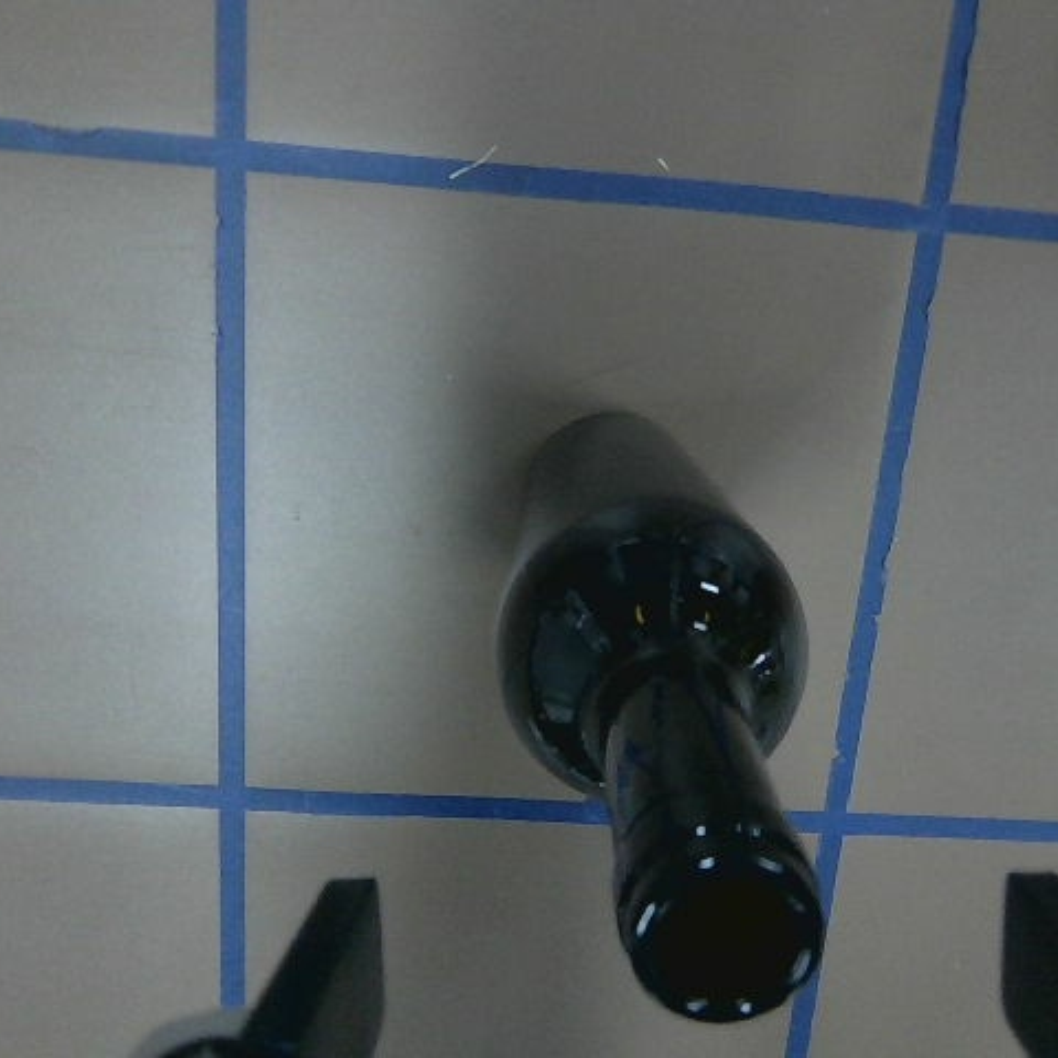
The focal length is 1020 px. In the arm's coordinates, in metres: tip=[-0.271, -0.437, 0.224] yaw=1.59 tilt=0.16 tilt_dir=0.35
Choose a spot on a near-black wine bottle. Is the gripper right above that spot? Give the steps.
Near-black wine bottle: at (651, 644)
Going straight down, the gripper lands at: (684, 898)
Offset right in the picture ≈ -0.001 m
Offset up in the picture ≈ 0.022 m
Picture right, in the arm's axes = (cos(yaw), sin(yaw)) = (cos(1.59), sin(1.59)) = (-0.019, 1.000)
Picture up, in the arm's axes = (-sin(yaw), cos(yaw)) = (-1.000, -0.019)
Move = offset right × picture right + offset up × picture up = -0.001 × (-0.019, 1.000) + 0.022 × (-1.000, -0.019) = (-0.022, -0.001) m
Target = tip + move = (-0.271, -0.437) + (-0.022, -0.001) = (-0.293, -0.438) m
Distance to move = √((-0.022)² + (-0.001)²) = 0.022 m
Lined up (within 0.02 m)? 0.022 ≥ 0.02, so no
